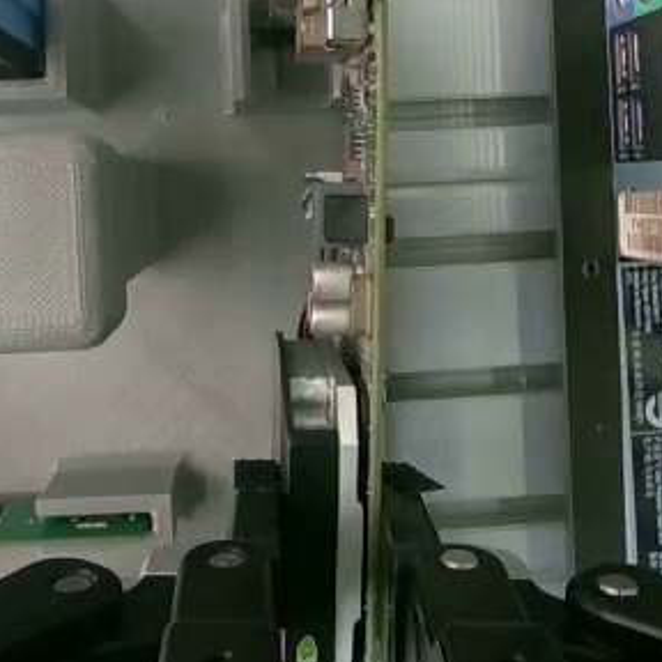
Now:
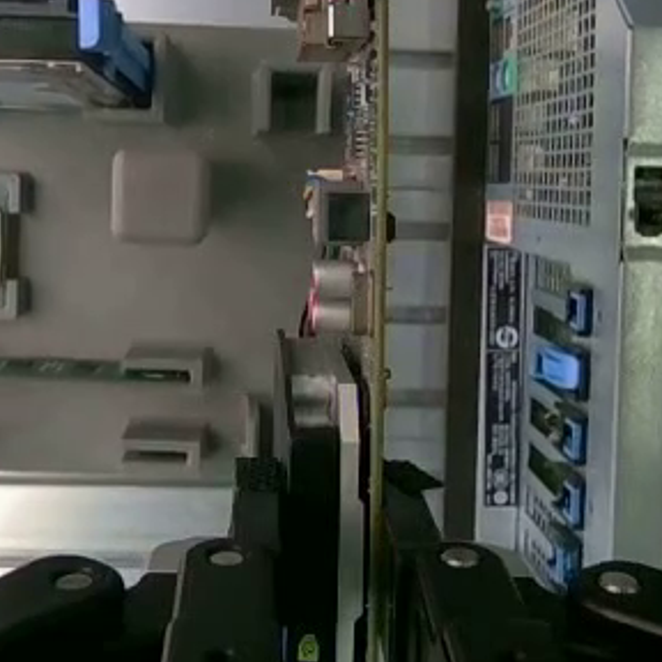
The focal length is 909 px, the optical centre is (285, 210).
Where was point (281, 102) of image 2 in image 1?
[268, 52]
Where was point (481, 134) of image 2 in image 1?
[597, 84]
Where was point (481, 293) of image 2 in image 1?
[617, 340]
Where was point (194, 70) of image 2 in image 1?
[125, 16]
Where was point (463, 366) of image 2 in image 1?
[593, 459]
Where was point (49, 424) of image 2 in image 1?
out of view
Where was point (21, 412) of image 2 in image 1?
out of view
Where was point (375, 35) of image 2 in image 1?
moved
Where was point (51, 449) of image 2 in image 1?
out of view
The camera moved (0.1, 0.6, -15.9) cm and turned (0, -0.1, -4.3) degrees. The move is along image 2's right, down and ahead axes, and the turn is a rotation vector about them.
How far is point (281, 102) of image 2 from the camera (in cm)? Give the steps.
Match in image 1: (268, 52)
Lens distortion: small
Corrected for the turn = (268, 52) rotated by (0, 0.1, 4.3) degrees = (281, 51)
Disparity in y = 51 - 102 = -51 px
Pixels from centre = 51 - 210 = -159 px
Depth = (focal length * move down - pixels from centre * move ahead) / disparity = (909 * 0.6 - (-159) * (-15.9)) / (-51) = (545.4 - 2528.1) / (-51) = -1982.7 / (-51) = 38.9 cm
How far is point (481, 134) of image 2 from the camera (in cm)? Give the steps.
Match in image 1: (597, 84)
Lens distortion: small
Corrected for the turn = (597, 84) rotated by (0, 0.1, 4.3) degrees = (607, 108)
Disparity in x = 607 - 481 = 126 px
Pixels from centre = 607 - 285 = 322 px
Depth = (focal length * move right - pixels from centre * move ahead) / disparity = (909 * 0.1 - 322 * (-15.9)) / 126 = (90.9 - (-5119.8)) / 126 = 5210.7 / 126 = 41.4 cm
